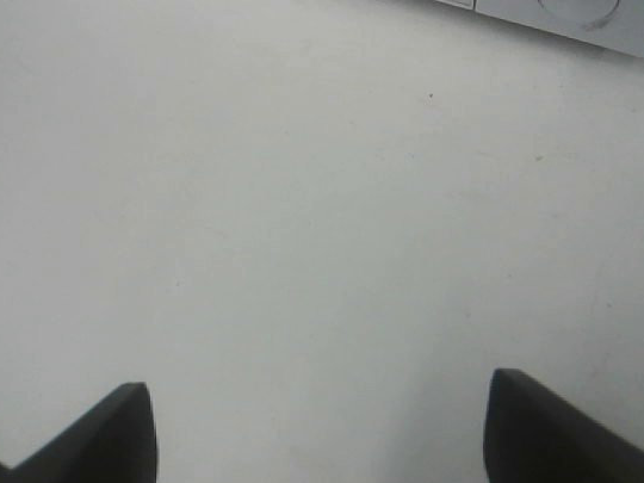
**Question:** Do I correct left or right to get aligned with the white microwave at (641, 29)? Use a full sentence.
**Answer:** To center on the white microwave at (641, 29), the arm must translate right.

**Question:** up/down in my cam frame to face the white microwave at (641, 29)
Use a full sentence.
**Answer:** For the fingers to point right at the white microwave at (641, 29), the wrist-cam view says move up.

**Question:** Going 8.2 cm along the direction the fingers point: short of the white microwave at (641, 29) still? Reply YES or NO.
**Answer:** YES

